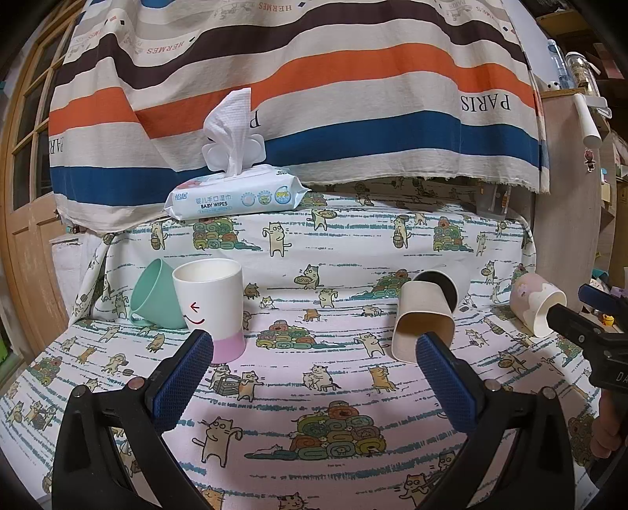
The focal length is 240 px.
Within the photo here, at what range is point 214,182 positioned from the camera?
0.32 meters

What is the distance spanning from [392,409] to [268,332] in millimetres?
190

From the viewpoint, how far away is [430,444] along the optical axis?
0.450 feet

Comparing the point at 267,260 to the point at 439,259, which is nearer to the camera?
the point at 267,260

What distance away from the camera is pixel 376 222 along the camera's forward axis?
1.199 feet

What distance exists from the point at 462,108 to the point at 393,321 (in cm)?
43.5

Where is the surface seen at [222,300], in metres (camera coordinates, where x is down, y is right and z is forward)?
(0.038, -0.088, 0.224)

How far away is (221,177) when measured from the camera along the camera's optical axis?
34.6 cm

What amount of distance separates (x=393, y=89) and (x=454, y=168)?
0.17 m

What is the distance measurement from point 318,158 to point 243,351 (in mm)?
328

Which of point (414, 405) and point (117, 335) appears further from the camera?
point (117, 335)

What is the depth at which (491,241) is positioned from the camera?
40.2 cm

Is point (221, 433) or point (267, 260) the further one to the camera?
point (267, 260)

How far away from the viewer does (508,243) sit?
407 mm

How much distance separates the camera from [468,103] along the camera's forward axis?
1.099ft

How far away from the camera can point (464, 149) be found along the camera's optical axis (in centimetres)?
37.1

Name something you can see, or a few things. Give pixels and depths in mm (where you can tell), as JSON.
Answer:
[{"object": "striped cloth", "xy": [314, 98], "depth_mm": 339}, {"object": "pink-white mug", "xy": [535, 308]}, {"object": "beige cup", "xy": [424, 323]}, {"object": "mint cup", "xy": [151, 294], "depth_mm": 262}, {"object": "cat-print tablecloth", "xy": [314, 392], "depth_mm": 210}]

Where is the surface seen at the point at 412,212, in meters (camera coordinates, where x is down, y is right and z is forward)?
(-0.087, 0.176, 0.392)
